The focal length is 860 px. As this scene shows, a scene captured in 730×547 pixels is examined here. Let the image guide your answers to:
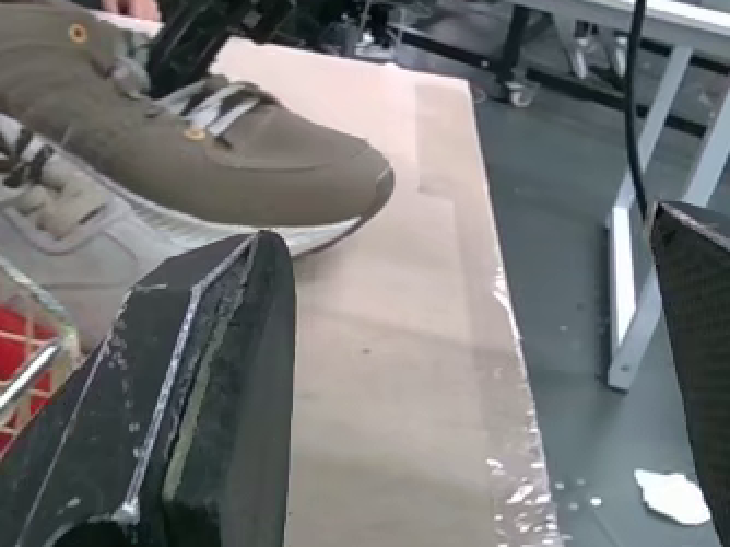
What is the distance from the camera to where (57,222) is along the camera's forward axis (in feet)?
1.04

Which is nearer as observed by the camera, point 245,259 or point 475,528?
point 245,259

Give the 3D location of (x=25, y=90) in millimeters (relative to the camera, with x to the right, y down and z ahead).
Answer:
(-132, -71, 334)

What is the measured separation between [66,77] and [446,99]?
344 millimetres

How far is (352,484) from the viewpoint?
296 millimetres

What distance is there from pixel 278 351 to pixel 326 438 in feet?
0.76

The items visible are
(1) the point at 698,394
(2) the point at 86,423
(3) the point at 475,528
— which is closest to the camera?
(2) the point at 86,423

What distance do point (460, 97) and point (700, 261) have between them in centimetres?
57.6

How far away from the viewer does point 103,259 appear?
321 millimetres

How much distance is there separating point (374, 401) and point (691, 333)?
247 millimetres

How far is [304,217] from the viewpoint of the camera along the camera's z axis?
1.247 ft

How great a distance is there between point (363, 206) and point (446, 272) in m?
0.05

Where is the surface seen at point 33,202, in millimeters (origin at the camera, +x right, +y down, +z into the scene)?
(-121, -26, 319)

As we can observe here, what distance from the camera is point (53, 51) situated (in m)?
0.35

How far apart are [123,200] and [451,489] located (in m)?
0.16

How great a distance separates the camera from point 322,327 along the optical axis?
0.35 metres

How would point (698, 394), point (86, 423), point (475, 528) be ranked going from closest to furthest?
point (86, 423) → point (698, 394) → point (475, 528)

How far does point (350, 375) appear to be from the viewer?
1.116 ft

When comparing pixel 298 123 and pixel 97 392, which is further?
pixel 298 123

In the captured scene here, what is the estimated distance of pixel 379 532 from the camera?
0.921 feet

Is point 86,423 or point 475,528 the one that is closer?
point 86,423

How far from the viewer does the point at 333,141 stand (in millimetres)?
390

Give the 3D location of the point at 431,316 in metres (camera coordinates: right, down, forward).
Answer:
(0.029, 0.018, 0.382)
